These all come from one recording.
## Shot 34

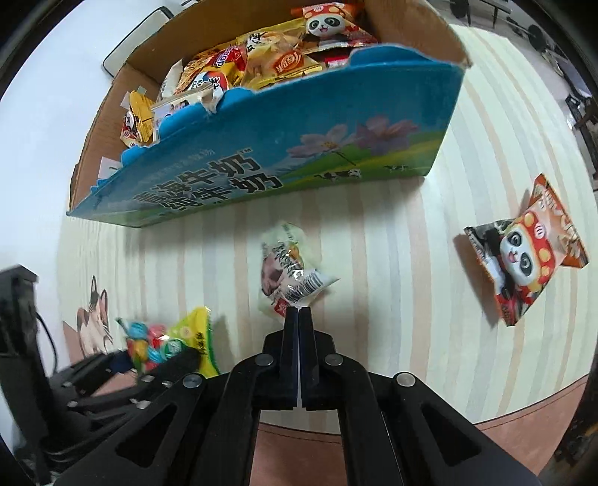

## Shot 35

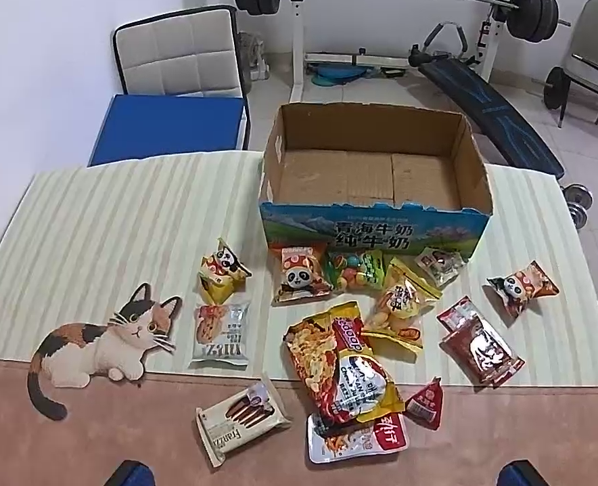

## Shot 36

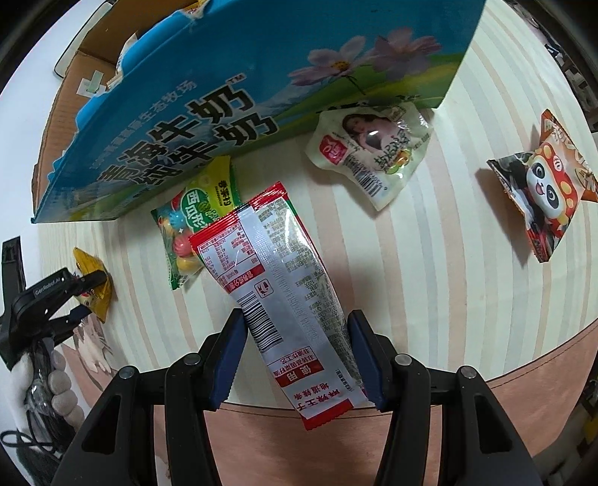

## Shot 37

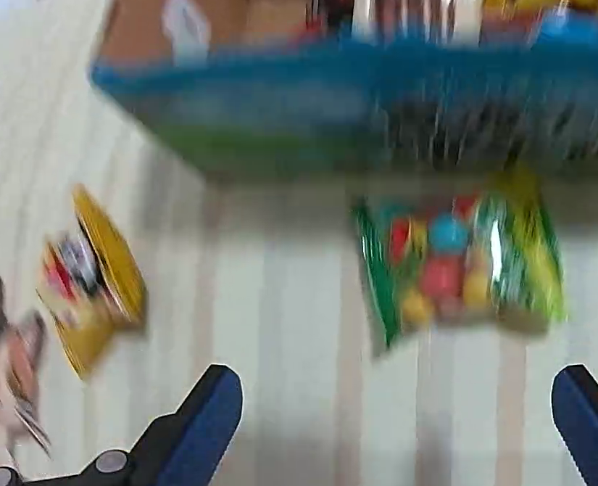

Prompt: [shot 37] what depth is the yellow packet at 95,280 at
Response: approximately 9.1 inches

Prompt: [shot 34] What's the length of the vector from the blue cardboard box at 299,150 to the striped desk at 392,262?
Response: approximately 4.1 inches

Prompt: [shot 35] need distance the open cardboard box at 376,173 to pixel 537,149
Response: approximately 52.4 inches

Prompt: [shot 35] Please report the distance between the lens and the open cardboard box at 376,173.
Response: approximately 29.5 inches

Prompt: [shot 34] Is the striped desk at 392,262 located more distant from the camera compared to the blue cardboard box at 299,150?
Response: yes

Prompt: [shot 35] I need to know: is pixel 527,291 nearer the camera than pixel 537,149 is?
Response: yes

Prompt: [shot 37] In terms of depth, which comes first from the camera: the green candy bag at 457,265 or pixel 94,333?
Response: the green candy bag at 457,265

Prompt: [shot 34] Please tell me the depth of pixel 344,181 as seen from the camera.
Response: approximately 6.8 inches

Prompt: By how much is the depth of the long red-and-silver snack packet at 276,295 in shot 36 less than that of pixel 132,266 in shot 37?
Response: 5.7 inches

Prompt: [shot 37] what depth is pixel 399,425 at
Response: approximately 8.3 inches

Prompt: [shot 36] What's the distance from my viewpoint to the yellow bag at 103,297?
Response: approximately 7.8 inches

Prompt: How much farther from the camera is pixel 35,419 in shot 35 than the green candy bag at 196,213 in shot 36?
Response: 13.5 inches

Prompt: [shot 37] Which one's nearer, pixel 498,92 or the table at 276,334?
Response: pixel 498,92

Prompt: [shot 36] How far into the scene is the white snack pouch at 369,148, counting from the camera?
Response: approximately 4.8 inches

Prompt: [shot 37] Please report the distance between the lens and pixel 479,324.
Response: approximately 8.3 inches

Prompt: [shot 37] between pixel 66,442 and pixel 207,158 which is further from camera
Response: pixel 66,442

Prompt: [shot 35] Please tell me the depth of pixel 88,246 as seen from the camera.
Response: approximately 27.4 inches

